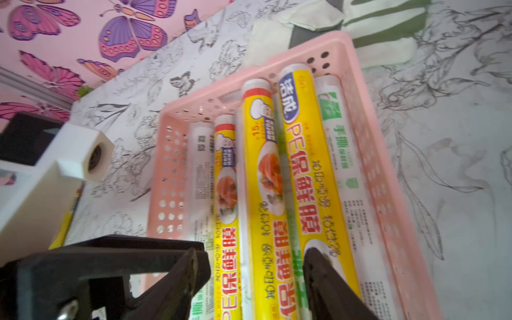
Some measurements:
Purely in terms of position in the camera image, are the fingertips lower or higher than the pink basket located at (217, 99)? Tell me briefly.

In the camera image, the fingertips appear lower than the pink basket located at (217, 99).

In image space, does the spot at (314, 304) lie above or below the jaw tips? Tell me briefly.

The spot at (314, 304) appears below the jaw tips in the photo.

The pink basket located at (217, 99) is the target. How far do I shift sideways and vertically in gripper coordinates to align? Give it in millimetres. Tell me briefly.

Shift 48 millimetres left and 43 millimetres up.

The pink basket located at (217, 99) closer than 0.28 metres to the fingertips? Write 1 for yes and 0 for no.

1

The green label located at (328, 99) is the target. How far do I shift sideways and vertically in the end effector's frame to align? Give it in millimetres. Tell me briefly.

Move 83 millimetres right and 52 millimetres up.

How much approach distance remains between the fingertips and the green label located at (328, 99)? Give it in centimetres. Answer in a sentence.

Only counting the approach direction, the green label located at (328, 99) is forward of the fingertip plane by 14.2 centimetres.

